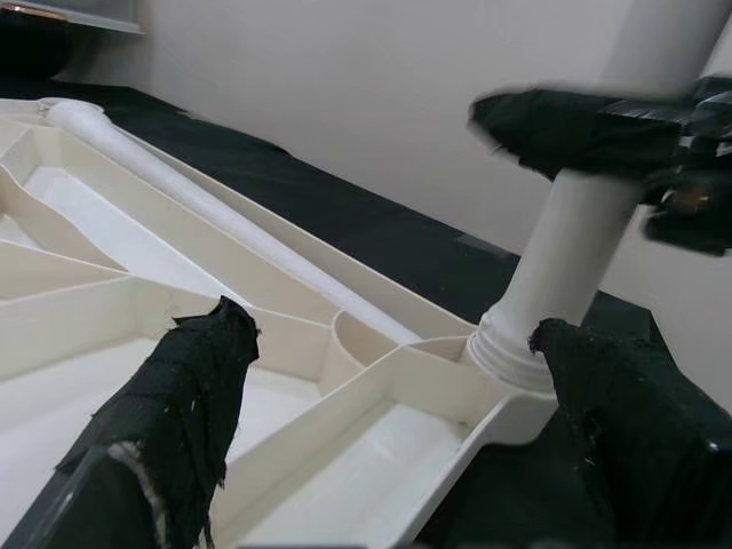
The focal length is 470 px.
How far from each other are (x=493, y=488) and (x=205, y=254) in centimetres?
21.0

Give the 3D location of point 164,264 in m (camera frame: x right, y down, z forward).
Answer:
(-0.126, -0.005, 0.278)

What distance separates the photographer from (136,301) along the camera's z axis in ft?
0.710

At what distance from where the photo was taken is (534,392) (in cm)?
23.0

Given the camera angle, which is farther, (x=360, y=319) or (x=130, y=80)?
(x=130, y=80)

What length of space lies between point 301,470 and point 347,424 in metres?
0.029

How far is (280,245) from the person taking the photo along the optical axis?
306 millimetres

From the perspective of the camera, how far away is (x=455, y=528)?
0.187 meters

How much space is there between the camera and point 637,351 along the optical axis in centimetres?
7.8

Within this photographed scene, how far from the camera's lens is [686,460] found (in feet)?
0.204

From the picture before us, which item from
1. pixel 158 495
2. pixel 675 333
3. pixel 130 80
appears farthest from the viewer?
pixel 130 80

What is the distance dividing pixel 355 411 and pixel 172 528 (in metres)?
0.148

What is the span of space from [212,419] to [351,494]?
12.2 cm

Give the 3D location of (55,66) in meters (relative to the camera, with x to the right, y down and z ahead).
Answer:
(-0.553, -0.357, 0.805)

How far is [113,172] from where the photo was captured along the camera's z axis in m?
0.343

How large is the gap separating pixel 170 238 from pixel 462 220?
13.90 inches

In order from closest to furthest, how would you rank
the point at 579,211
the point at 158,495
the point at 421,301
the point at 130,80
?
1. the point at 158,495
2. the point at 579,211
3. the point at 421,301
4. the point at 130,80

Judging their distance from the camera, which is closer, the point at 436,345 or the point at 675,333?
the point at 436,345

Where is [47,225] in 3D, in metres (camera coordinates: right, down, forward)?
(-0.186, -0.027, 0.264)

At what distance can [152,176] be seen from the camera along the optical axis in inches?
13.34

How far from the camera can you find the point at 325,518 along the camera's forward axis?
17.2cm

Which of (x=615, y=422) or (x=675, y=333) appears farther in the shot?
(x=675, y=333)

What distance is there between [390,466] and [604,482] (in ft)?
0.443
